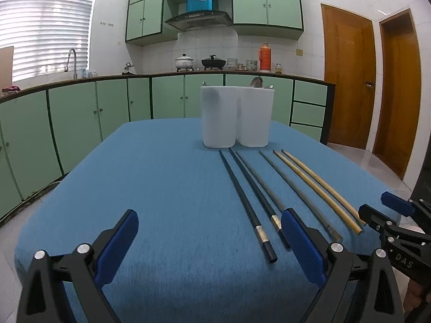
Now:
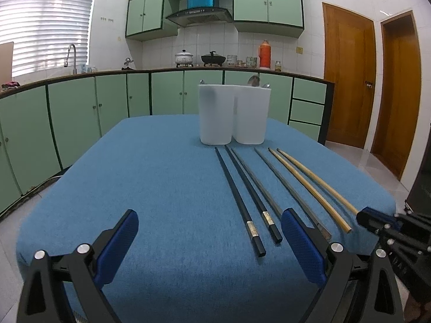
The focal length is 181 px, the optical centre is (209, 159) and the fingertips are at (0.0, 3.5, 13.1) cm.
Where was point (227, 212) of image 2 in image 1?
[234, 216]
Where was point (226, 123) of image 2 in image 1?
[229, 126]
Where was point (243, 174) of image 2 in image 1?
[249, 177]
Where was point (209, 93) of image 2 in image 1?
[212, 95]
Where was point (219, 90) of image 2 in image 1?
[222, 91]
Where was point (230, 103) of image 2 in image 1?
[233, 105]
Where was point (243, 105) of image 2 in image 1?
[247, 107]
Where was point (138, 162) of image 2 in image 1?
[141, 165]
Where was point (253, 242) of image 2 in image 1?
[264, 248]
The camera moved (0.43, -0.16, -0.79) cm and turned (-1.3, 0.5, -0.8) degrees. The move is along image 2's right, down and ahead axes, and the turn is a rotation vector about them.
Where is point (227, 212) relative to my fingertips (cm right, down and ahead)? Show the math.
Same point in image 1: (234, 216)
Lens distortion: small
Corrected for the turn = (234, 216) rotated by (1.3, -0.5, 0.8) degrees = (231, 212)
Parallax in x = 231 - 227 = 4 px, too small to triangulate
Depth by eye ≈ 18.8 cm
Right of the camera ≈ 1.8 cm
Down from the camera ≈ 5.7 cm
Offset = (right, down, depth) - fingertips = (1.8, 5.7, 18.8) - (0.0, 3.5, 13.1) = (1.8, 2.2, 5.7) cm
Between the fingers? no
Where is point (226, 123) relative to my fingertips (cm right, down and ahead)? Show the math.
Same point in image 1: (229, 126)
Lens distortion: small
Corrected for the turn = (229, 126) rotated by (1.3, -0.5, 0.8) degrees = (228, 122)
Parallax in x = 228 - 226 = 2 px, too small to triangulate
Depth by eye ≈ 35.6 cm
Right of the camera = (x - centre x) × depth / focal length = (226 - 209) × 35.6 / 181 = 3.3 cm
Down from the camera = (y - centre y) × depth / focal length = (123 - 159) × 35.6 / 181 = -7.1 cm
Offset = (right, down, depth) - fingertips = (3.3, -7.1, 35.6) - (0.0, 3.5, 13.1) = (3.3, -10.6, 22.5) cm
Between the fingers? no
